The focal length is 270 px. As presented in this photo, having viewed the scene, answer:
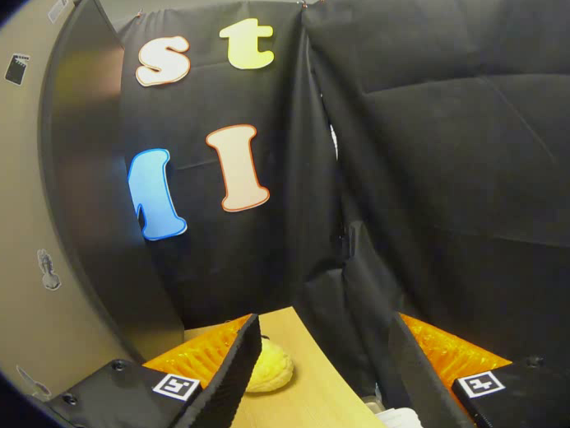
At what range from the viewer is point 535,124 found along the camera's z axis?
11.16 inches

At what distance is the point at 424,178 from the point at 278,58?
724mm

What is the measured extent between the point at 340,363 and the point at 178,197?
96.5 centimetres

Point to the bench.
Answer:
(306, 425)

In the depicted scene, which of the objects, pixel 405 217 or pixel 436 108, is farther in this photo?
pixel 405 217

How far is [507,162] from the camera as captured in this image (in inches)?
14.12

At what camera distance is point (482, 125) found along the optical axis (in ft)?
1.265

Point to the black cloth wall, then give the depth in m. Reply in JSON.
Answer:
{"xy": [504, 154], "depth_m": 0.361}

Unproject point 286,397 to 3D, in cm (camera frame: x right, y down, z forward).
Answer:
(-1.7, 47.9, 47.0)

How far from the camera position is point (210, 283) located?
836 millimetres

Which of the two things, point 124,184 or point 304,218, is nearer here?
point 124,184

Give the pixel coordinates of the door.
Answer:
[2,235]

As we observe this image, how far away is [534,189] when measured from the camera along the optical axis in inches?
12.58

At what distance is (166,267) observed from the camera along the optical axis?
771mm

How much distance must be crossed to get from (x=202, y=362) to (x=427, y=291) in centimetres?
70.2

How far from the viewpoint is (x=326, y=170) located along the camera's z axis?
0.861m

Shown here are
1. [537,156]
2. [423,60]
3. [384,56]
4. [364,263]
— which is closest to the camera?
[537,156]

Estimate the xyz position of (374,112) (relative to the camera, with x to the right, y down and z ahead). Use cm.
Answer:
(23.3, -31.1, 62.5)

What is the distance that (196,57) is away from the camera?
0.729m

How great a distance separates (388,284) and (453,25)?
86.7 cm
